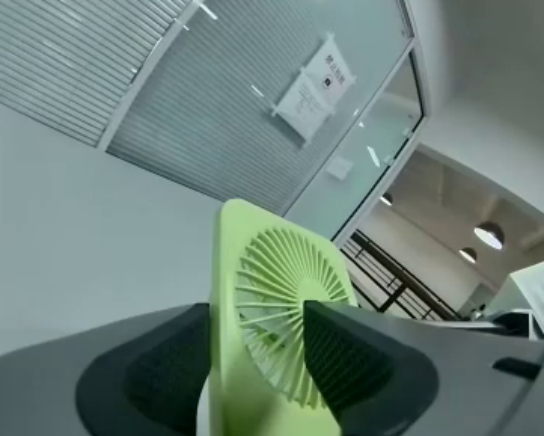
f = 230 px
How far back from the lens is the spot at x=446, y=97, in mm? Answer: 2012
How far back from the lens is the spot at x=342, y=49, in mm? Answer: 982
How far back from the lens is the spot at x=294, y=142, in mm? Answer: 1184
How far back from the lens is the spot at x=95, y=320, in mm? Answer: 257
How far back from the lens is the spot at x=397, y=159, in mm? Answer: 2103
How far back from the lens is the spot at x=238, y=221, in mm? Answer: 116
